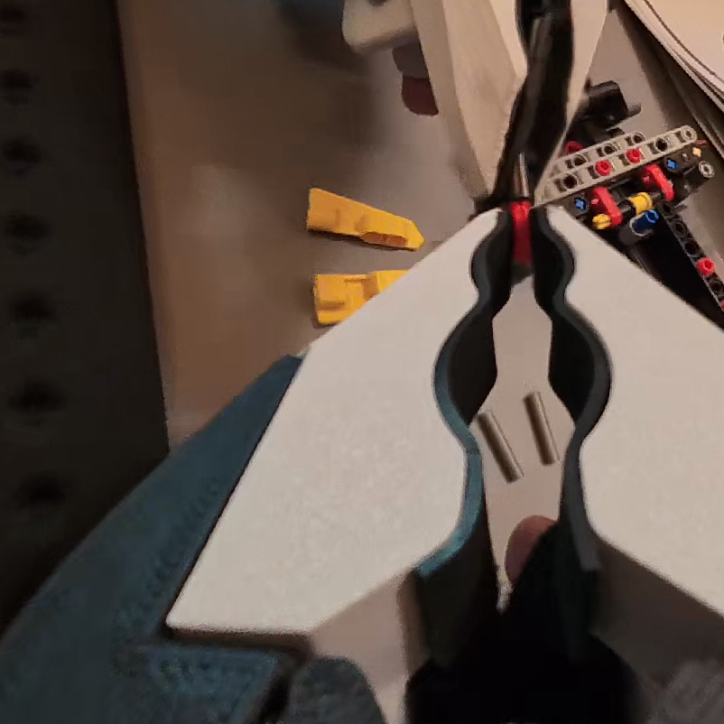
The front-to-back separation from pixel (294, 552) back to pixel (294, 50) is 0.18 metres.
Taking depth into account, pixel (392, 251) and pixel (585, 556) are 0.18 metres apart.
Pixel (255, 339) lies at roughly 0.22 metres from the camera.
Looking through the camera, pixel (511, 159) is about 0.15 metres away.
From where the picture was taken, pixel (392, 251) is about 0.24 metres away.
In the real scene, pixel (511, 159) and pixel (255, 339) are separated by 0.10 metres, point to point.
